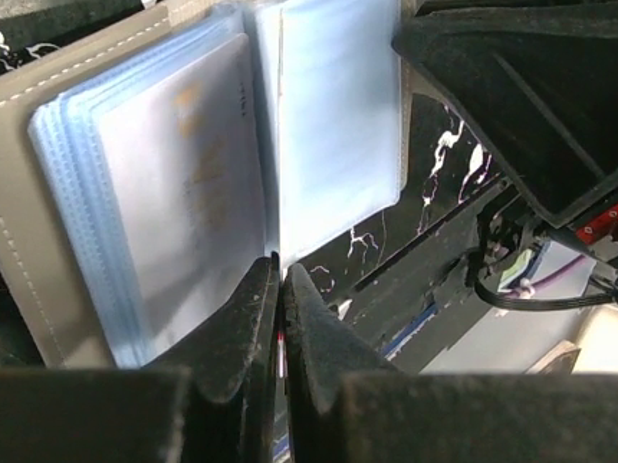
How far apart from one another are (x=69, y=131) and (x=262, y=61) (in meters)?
0.058

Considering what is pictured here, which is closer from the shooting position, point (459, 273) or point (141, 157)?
point (141, 157)

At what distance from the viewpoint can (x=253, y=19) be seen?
145 mm

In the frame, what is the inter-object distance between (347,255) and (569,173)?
4.30 inches

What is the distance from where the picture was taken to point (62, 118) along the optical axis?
11.3 cm

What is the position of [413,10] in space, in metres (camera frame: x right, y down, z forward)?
(0.037, -0.079, 0.198)

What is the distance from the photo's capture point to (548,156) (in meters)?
0.168

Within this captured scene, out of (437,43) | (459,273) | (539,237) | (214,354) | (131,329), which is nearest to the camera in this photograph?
(214,354)

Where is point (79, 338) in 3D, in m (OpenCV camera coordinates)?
(-0.060, 0.028, 0.146)

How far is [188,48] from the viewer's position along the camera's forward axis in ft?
0.438

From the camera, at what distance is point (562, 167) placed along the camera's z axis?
16.6 centimetres

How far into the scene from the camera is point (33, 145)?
0.377ft

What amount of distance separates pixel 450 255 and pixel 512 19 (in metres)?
0.208

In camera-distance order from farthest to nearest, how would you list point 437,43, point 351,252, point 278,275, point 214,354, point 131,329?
point 351,252 > point 437,43 > point 131,329 > point 278,275 > point 214,354

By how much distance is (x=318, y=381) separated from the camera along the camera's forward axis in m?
0.072

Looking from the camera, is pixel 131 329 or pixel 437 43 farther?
pixel 437 43

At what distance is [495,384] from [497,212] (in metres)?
0.341

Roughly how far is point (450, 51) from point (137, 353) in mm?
129

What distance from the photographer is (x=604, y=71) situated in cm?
14.6

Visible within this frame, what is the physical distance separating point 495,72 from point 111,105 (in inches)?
4.37

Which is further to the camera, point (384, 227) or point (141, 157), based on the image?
point (384, 227)

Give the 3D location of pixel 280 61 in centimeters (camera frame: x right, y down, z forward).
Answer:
(-0.8, -4.8, 15.7)

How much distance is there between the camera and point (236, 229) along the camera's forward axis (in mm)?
174
